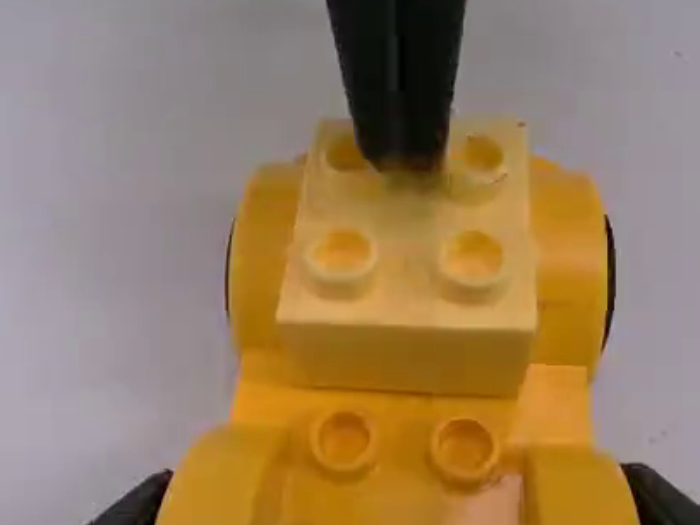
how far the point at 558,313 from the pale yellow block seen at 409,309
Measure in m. 0.025 meters
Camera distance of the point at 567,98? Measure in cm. 15.4 centimeters
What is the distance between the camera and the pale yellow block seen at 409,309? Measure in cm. 8.4 centimeters
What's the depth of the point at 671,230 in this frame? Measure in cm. 13.1 centimeters
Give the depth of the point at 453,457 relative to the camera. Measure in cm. 8.9 centimeters
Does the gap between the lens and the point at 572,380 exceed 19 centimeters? Nope
